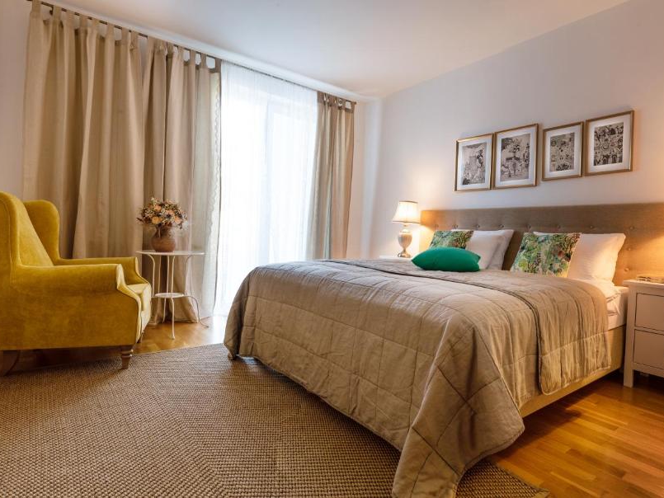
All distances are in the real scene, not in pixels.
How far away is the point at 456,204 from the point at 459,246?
29.3 inches

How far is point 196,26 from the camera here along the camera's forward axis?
3408 mm

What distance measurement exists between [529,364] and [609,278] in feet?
4.98

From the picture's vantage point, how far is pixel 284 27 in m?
3.33

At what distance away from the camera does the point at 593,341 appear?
6.64 ft

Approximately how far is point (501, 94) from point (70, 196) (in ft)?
12.3

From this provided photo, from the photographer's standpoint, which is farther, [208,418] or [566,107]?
[566,107]

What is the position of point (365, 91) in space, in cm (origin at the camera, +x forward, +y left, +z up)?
(473, -41, 188)

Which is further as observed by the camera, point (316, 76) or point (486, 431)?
point (316, 76)

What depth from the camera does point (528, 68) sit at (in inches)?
132

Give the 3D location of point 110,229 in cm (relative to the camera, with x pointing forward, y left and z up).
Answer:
(339, 184, 16)

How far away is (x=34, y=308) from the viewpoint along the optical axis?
2.18 meters

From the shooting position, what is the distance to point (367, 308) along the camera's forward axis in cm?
177

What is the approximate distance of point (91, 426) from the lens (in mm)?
1740

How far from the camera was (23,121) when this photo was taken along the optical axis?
3061 millimetres

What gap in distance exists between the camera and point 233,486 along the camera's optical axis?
1.37 m

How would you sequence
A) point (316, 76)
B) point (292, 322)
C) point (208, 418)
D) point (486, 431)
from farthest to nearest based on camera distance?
point (316, 76) > point (292, 322) > point (208, 418) > point (486, 431)

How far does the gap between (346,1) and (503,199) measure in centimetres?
209

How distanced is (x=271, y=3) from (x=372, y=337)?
2.64 meters

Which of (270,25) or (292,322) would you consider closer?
(292,322)

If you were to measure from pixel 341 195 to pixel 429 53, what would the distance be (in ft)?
5.96

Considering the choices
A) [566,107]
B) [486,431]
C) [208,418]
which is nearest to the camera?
[486,431]

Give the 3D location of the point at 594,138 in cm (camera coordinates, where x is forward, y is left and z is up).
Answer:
(291, -196, 83)
